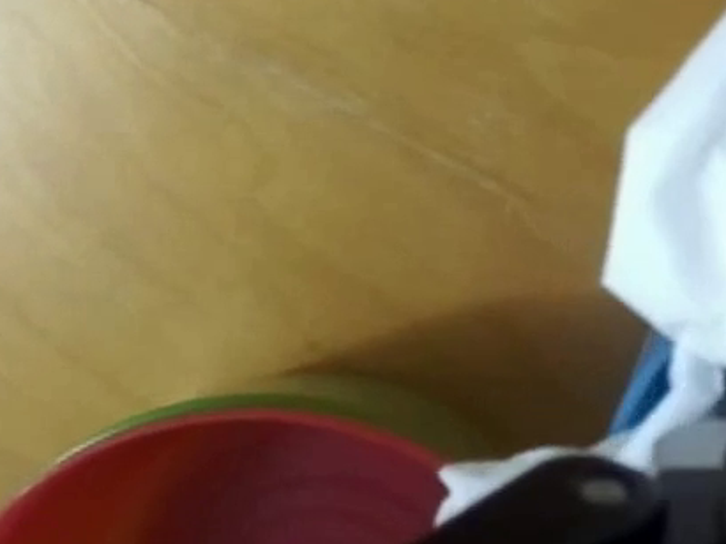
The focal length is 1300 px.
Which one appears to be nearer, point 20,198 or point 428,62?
point 428,62

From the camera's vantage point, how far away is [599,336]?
0.818 feet

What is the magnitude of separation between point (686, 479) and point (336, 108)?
5.36 inches

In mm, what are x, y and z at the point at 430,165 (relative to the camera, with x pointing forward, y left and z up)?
(248, -13, 20)

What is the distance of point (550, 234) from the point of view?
9.71 inches

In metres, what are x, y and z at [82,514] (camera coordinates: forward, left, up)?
(0.246, 0.050, -0.044)

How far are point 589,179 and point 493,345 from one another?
3.8 centimetres

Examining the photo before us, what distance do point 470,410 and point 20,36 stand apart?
0.112 meters

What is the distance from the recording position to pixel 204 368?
26.7 cm

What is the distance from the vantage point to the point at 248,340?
26.4cm

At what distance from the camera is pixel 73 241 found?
266 millimetres

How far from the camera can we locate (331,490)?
0.849ft

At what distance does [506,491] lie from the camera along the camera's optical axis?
120 millimetres

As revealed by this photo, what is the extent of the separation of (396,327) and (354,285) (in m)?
0.012

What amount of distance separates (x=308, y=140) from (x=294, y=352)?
0.140 feet

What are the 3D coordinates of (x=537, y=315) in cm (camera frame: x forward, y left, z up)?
(25.1, -3.4, -0.8)

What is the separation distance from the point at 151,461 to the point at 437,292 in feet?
0.208

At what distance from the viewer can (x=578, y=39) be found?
0.777 feet

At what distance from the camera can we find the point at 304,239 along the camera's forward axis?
0.257 meters
